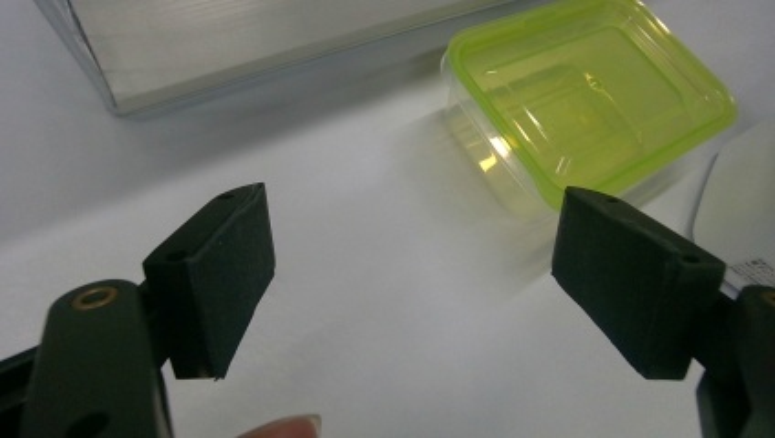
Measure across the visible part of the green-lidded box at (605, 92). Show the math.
Real size ≈ 14.8 cm
Endpoints: (455, 138), (700, 64)
Size in the image = sqrt((700 - 455)^2 + (138 - 64)^2) = 256 px
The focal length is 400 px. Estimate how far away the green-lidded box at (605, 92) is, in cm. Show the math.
Depth = focal length * real size / size in the image = 400 * 14.8 / 256 = 23.1 cm
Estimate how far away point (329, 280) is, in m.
0.190
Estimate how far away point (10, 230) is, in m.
0.172
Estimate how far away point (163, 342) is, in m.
0.073
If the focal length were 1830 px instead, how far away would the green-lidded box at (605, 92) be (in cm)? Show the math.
Depth = focal length * real size / size in the image = 1830 * 14.8 / 256 = 105.8 cm
